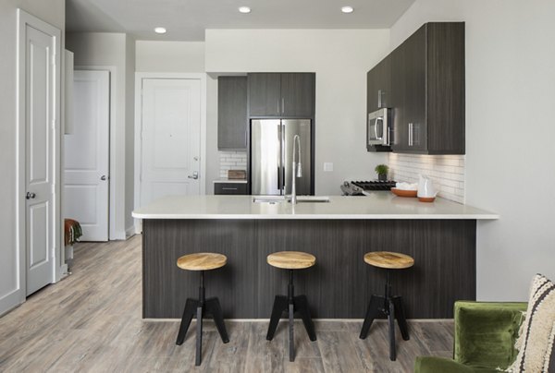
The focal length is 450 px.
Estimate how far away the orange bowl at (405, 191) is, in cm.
420.3
